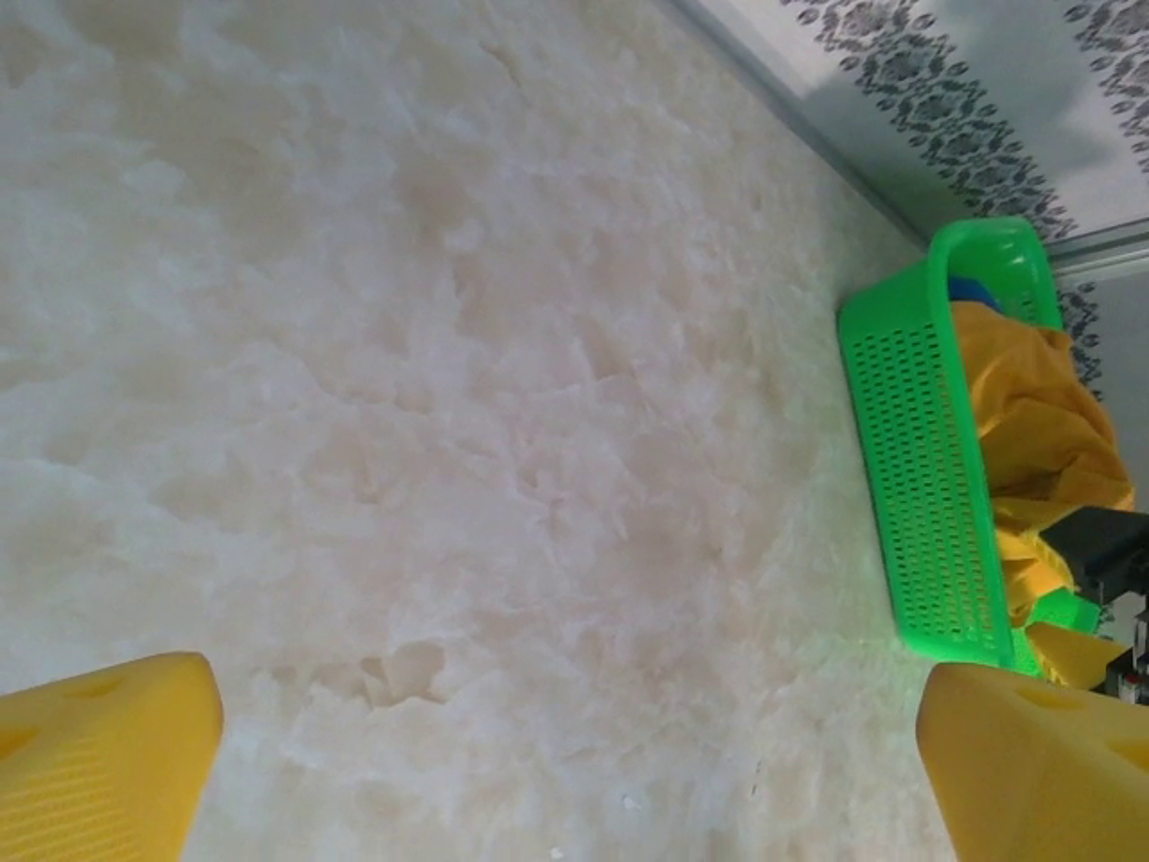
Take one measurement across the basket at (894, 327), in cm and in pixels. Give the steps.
True size ≈ 33.4 cm
Opposite edges: (928, 654), (957, 223)
Size in the image = sqrt((957 - 928)^2 + (654 - 223)^2) = 432 px
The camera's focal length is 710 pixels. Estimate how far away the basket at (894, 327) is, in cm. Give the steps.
Depth = focal length * true size / size in the image = 710 * 33.4 / 432 = 54.9 cm
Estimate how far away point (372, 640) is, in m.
0.295
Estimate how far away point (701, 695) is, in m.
0.424
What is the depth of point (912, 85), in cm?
55.8
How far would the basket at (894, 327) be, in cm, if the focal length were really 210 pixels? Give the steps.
Depth = focal length * true size / size in the image = 210 * 33.4 / 432 = 16.2 cm
